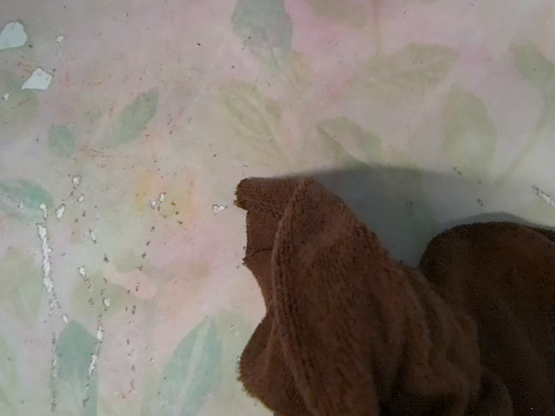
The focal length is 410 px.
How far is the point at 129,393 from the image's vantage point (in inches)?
7.80

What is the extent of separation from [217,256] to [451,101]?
131 millimetres

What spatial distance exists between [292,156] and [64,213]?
0.389ft

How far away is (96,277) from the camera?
8.44 inches

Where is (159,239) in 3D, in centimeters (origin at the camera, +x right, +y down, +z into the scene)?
(-5.4, 1.3, 21.0)

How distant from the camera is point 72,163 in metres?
0.232

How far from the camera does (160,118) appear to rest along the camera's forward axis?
0.224 meters

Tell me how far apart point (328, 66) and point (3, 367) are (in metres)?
0.203

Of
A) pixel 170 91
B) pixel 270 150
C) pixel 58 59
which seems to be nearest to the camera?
pixel 270 150

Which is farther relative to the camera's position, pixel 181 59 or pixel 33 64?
pixel 33 64

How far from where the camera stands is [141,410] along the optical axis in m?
0.195

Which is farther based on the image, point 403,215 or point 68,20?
point 68,20

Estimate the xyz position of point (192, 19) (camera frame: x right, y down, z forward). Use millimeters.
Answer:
(-45, -99, 233)

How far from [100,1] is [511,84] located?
23.3 centimetres

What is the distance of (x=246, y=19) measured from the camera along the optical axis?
22.4 cm

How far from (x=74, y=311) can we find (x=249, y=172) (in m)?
0.102

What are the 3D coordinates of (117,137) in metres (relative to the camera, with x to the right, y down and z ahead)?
(-0.081, -0.035, 0.229)

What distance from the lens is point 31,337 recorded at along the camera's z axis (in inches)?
8.54

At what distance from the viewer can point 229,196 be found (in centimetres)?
20.5

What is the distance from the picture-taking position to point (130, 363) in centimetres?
20.1

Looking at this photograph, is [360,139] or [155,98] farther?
[155,98]

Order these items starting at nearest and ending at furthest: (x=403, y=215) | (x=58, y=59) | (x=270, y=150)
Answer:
(x=403, y=215) < (x=270, y=150) < (x=58, y=59)

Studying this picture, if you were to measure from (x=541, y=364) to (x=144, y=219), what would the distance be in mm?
187
